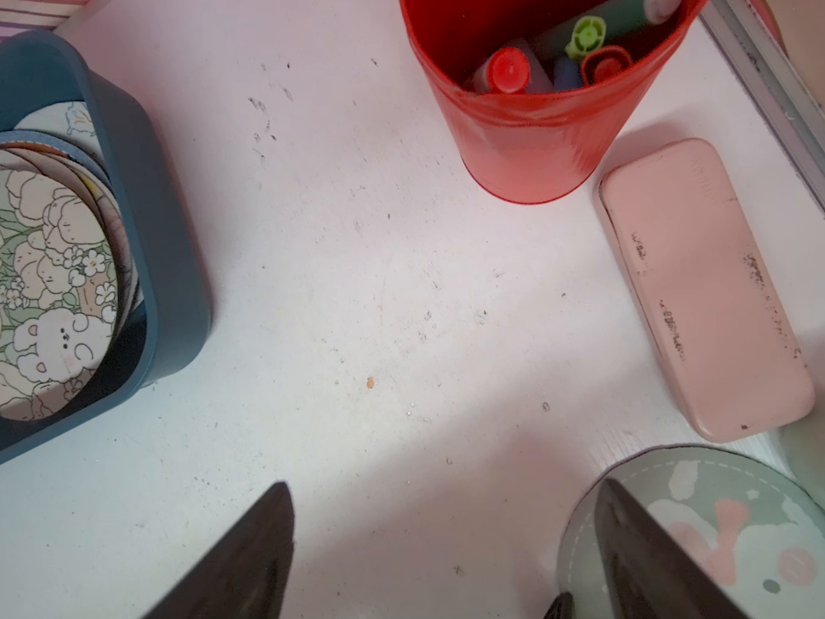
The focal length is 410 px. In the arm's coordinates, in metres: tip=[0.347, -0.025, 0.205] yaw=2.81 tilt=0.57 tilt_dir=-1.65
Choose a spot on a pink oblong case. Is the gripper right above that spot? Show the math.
Pink oblong case: at (704, 289)
Going straight down, the gripper lands at: (494, 373)
Error right in the image: about 0.127 m
Error up in the image: about 0.054 m
Image right, in the arm's axes = (cos(yaw), sin(yaw)) = (cos(2.81), sin(2.81)) = (-0.946, 0.326)
Image up, in the arm's axes = (-sin(yaw), cos(yaw)) = (-0.326, -0.946)
Move = error right * image right + error up * image up = 0.127 * (-0.946, 0.326) + 0.054 * (-0.326, -0.946) = (-0.138, -0.010) m
Target = tip + move = (0.347, -0.025) + (-0.138, -0.010) = (0.209, -0.035) m
Distance to move = sqrt((-0.138)^2 + (-0.010)^2) = 0.138 m
Lined up (within 0.02 m)? 0.138 >= 0.02, so no
